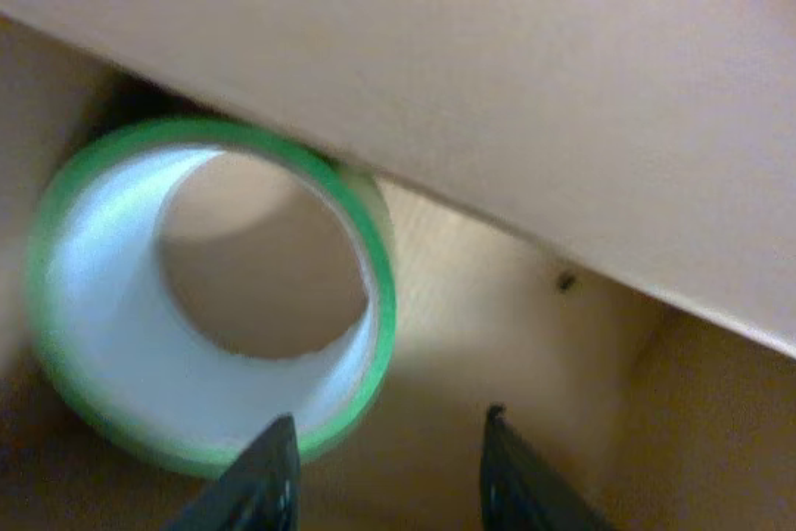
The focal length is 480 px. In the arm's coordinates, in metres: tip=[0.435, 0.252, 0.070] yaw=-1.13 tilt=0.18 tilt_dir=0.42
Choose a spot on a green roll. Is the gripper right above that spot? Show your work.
Green roll: pixel (164, 391)
Going straight down, the gripper lands at: (390, 308)
Error right in the picture ≈ -0.071 m
Error up in the picture ≈ -0.020 m
Picture right, in the arm's axes = (cos(yaw), sin(yaw)) = (cos(-1.13), sin(-1.13)) = (0.427, -0.904)
Picture up, in the arm's axes = (-sin(yaw), cos(yaw)) = (0.904, 0.427)
Move = error right × picture right + error up × picture up = -0.071 × (0.427, -0.904) + (-0.020) × (0.904, 0.427) = (-0.048, 0.056) m
Target = tip + move = (0.435, 0.252) + (-0.048, 0.056) = (0.387, 0.308) m
Length of the move = √((-0.048)² + 0.056²) = 0.074 m
Lined up (within 0.02 m)? 0.074 ≥ 0.02, so no
